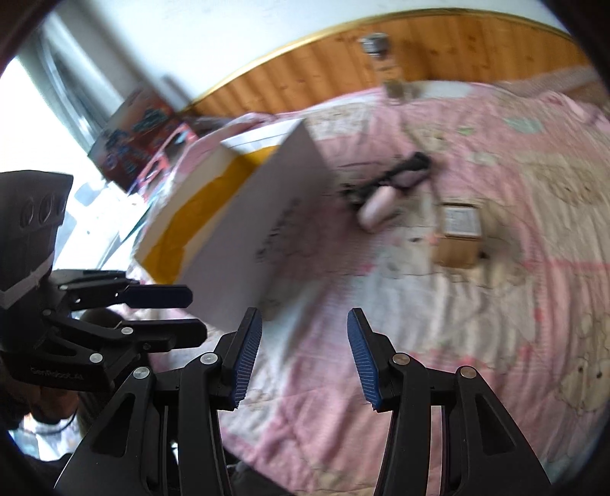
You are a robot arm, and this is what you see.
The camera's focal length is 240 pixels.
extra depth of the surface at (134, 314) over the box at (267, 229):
112 millimeters.
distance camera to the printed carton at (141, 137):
718 millimeters.
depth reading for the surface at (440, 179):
263 millimeters.
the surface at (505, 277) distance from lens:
162 millimeters.
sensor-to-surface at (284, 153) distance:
272 millimeters.
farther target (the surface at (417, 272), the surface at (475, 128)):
The surface at (475, 128).
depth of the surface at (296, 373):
211 millimeters.
